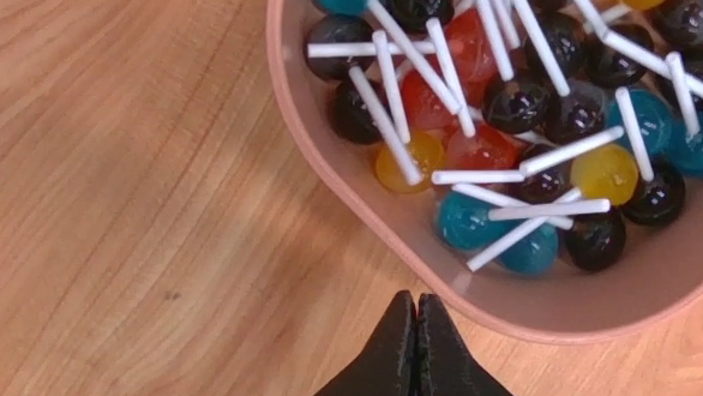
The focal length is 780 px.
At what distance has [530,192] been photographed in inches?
6.45

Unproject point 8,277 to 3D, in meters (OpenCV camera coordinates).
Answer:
(-0.081, 0.019, 0.192)

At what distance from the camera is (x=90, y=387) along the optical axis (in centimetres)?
19.7

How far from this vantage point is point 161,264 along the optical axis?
0.190 m

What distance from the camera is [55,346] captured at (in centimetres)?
19.5

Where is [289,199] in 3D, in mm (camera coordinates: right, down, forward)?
(-14, 1, 186)

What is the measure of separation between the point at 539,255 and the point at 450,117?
0.036 meters

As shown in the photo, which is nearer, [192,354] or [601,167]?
[601,167]

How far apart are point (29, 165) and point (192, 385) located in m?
0.065

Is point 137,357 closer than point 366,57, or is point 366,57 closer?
point 366,57

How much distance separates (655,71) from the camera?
0.157 metres

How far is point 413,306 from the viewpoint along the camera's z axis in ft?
0.460

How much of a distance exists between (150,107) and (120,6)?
0.075 ft

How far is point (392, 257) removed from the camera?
7.43 inches

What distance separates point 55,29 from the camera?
18.0cm

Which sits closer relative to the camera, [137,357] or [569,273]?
[569,273]

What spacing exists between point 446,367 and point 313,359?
3.67 inches

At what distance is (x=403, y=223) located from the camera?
6.36 inches

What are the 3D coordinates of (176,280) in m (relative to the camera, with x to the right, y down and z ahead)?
(-0.041, 0.020, 0.191)

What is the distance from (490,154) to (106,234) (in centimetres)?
9.2
